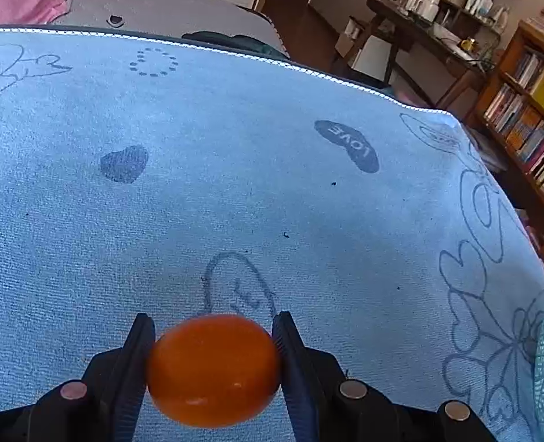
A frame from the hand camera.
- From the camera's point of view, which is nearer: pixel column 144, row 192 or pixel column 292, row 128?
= pixel column 144, row 192
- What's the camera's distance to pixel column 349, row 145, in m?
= 0.337
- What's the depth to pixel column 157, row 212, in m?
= 0.200
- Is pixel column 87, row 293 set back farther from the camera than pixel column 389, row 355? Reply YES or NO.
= NO.
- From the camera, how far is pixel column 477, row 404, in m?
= 0.195
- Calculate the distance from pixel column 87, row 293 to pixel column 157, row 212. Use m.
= 0.066
